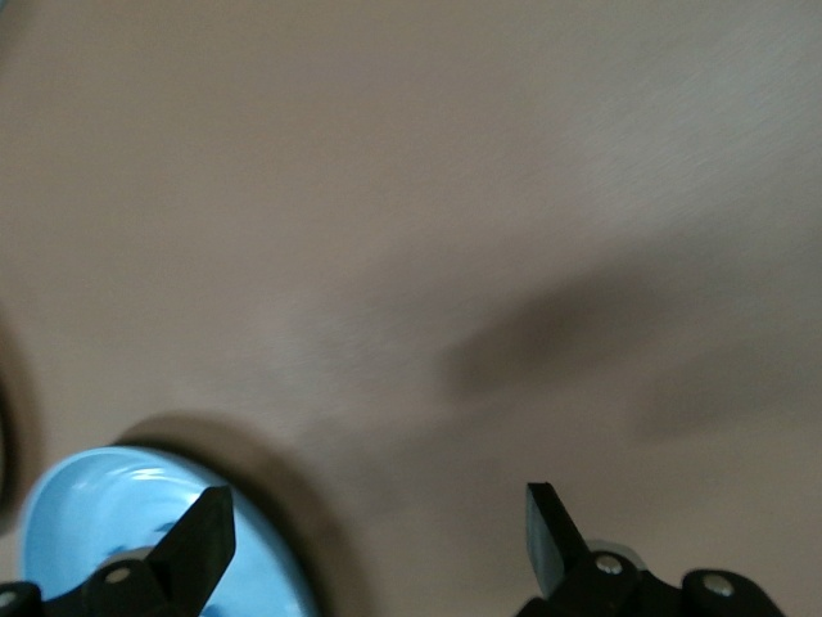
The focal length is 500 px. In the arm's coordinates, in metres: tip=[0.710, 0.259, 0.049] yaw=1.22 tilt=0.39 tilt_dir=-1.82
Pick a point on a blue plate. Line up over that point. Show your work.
Blue plate: at (77, 527)
Spot straight below the gripper: (425, 442)
Offset right in the image ≈ -0.199 m
Offset up in the image ≈ -0.074 m
Image right, in the arm's axes = (cos(yaw), sin(yaw)) = (cos(1.22), sin(1.22)) = (0.344, 0.939)
Image up, in the arm's axes = (-sin(yaw), cos(yaw)) = (-0.939, 0.344)
Move = offset right × image right + offset up × image up = -0.199 × (0.344, 0.939) + (-0.074) × (-0.939, 0.344) = (0.001, -0.212) m
Target = tip + move = (0.710, 0.259) + (0.001, -0.212) = (0.711, 0.047) m
Distance to move = √(0.001² + (-0.212)²) = 0.212 m
Lined up before moving (within 0.02 m)? 0.212 ≥ 0.02, so no
